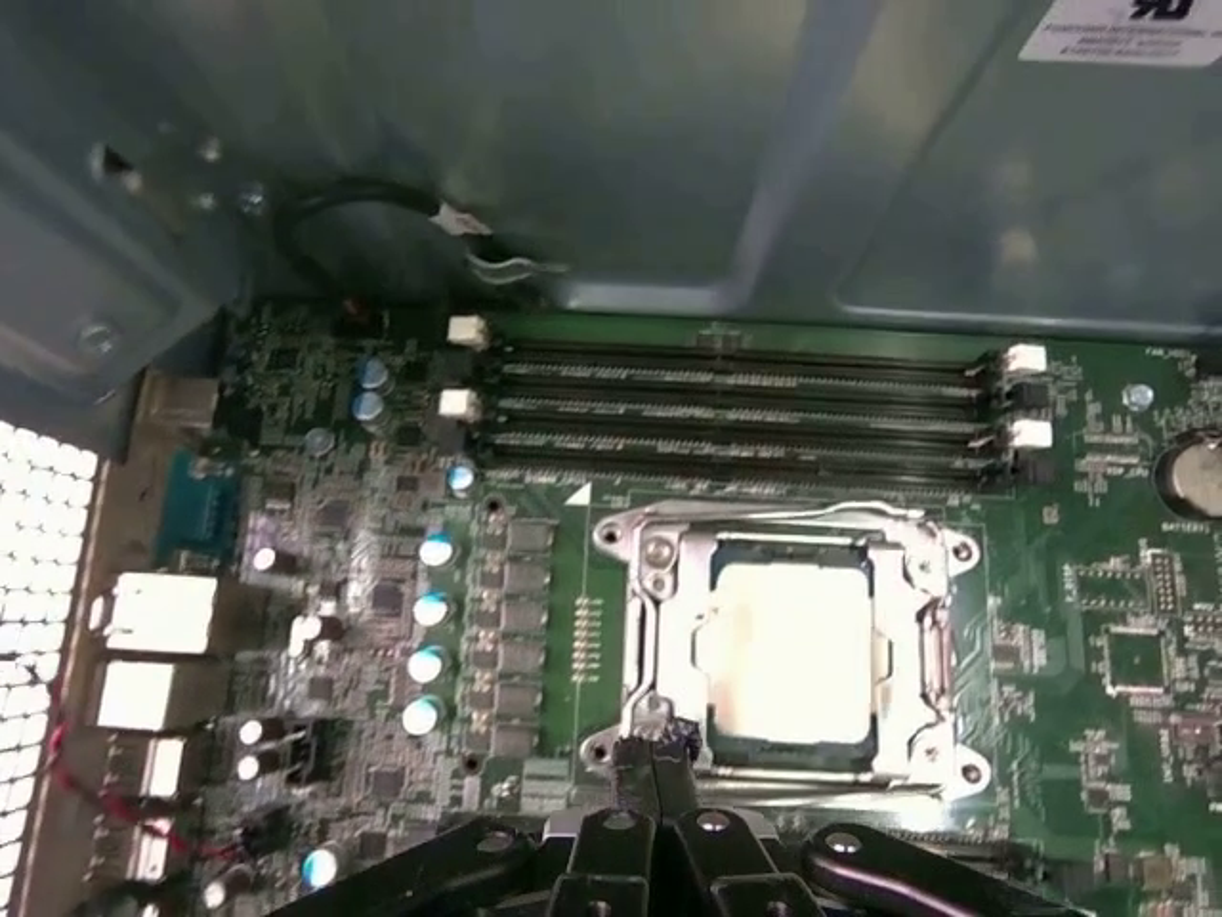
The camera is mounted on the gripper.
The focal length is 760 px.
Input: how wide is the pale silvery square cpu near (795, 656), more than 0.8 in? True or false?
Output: true
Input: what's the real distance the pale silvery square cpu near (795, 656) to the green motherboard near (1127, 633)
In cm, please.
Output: 9.2
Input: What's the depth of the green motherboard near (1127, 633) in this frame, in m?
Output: 0.200
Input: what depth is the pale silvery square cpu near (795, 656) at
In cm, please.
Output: 19.1
